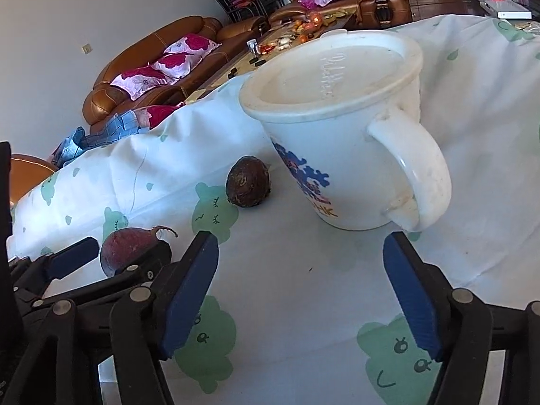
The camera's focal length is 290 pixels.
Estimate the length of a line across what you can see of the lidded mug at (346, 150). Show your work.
Real size ≈ 12.7 cm
Endpoints: (321, 36), (364, 230)
Size in the image = sqrt((364 - 321)^2 + (230 - 36)^2) = 199 px
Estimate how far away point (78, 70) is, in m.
2.08
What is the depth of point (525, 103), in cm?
15.4
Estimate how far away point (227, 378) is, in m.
0.12
